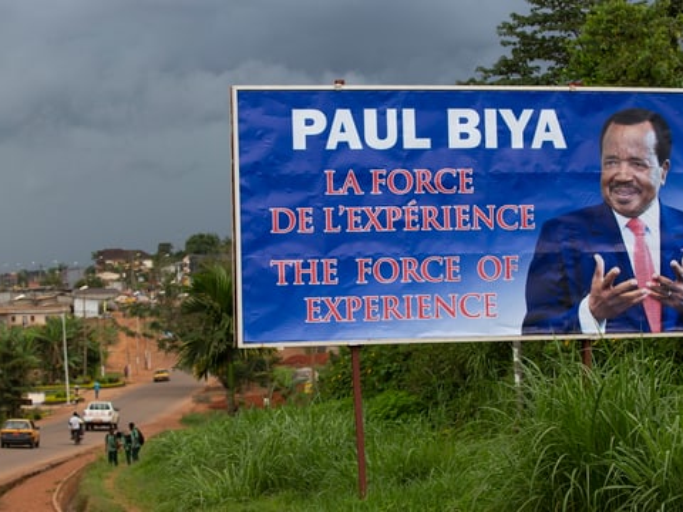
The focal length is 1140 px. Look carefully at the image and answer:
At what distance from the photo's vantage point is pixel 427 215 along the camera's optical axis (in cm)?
1166

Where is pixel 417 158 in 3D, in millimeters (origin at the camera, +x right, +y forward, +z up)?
(777, 11672, 995)

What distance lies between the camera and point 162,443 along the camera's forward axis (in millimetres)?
25094

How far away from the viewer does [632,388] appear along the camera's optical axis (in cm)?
816

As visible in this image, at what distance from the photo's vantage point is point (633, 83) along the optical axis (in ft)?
66.5

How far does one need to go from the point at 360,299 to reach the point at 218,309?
1437 centimetres

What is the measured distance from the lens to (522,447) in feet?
27.1

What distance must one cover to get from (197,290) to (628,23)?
11.0 meters

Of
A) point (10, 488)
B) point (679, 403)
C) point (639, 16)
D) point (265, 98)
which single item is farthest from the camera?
point (10, 488)

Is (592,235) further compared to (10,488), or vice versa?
(10,488)

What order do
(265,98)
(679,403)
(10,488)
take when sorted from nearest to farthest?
1. (679,403)
2. (265,98)
3. (10,488)

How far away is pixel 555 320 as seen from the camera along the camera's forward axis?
11.8 m

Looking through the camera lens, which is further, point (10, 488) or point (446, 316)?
point (10, 488)

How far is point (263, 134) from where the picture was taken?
37.7 ft

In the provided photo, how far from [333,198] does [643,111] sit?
3.50m

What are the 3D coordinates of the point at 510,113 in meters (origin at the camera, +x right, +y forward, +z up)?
(1.75, 11.84, 1.48)

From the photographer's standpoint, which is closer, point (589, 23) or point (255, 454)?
point (255, 454)

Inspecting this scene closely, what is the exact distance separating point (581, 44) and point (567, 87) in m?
14.3

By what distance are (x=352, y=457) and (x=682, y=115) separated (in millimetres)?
5274

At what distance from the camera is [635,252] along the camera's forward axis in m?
12.0

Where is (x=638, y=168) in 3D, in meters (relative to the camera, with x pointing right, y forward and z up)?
(3.15, 12.13, 0.93)

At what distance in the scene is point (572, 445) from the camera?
26.3 feet

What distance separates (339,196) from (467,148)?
4.72ft
